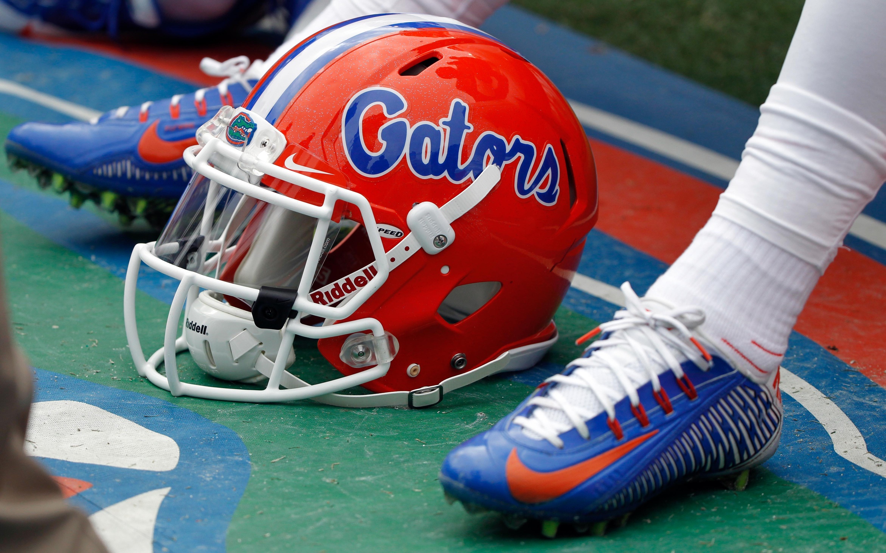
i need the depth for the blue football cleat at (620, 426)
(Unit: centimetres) 82.0 centimetres.
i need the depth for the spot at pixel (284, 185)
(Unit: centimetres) 93.2 centimetres.
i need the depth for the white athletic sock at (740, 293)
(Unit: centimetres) 84.3 centimetres.
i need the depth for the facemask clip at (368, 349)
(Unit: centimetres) 97.8 centimetres.
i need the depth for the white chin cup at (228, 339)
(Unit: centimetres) 97.3 centimetres.
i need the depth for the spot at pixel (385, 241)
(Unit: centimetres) 95.1 centimetres.
